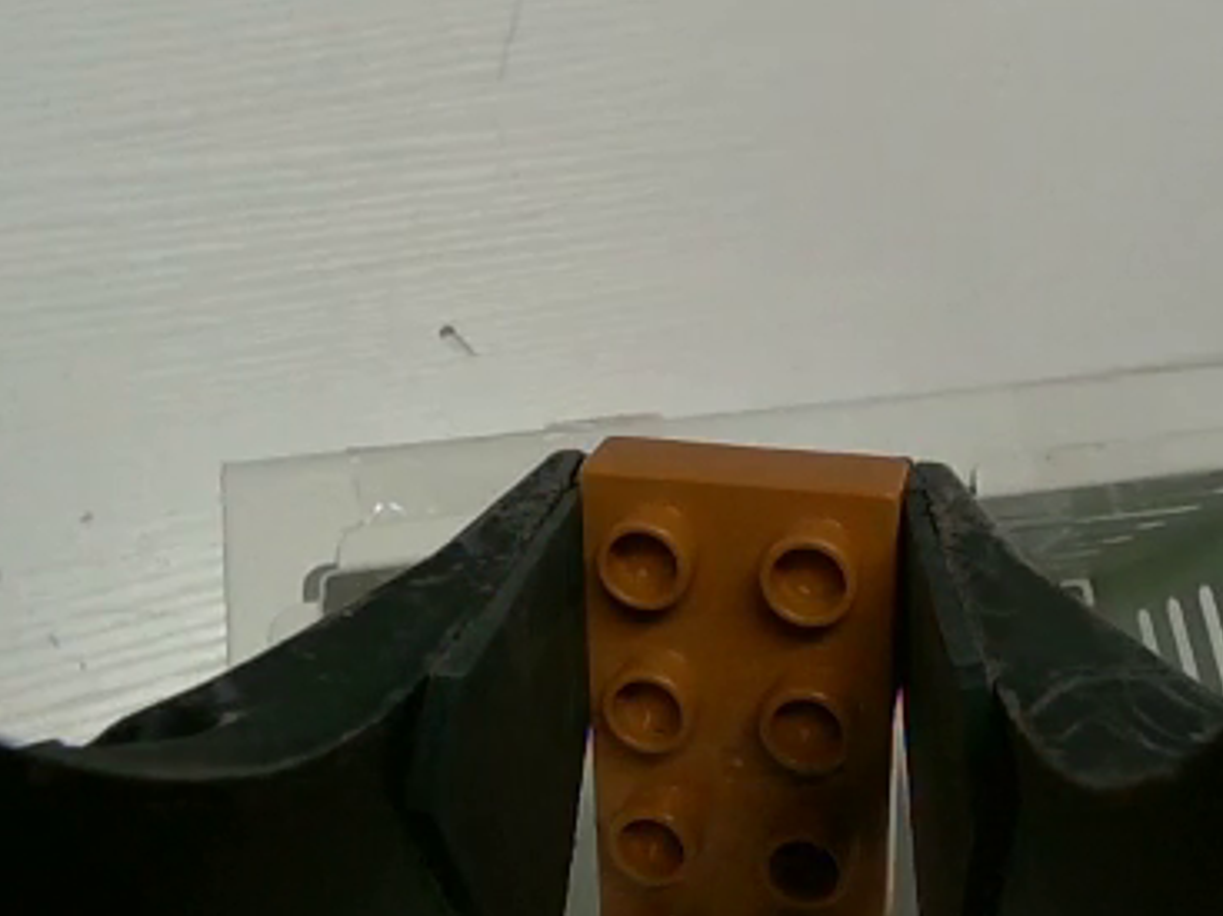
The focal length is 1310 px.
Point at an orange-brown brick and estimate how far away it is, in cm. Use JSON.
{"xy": [738, 561], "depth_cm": 12.9}
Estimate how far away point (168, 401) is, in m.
0.298
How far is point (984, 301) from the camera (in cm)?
36.1
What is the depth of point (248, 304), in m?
0.310
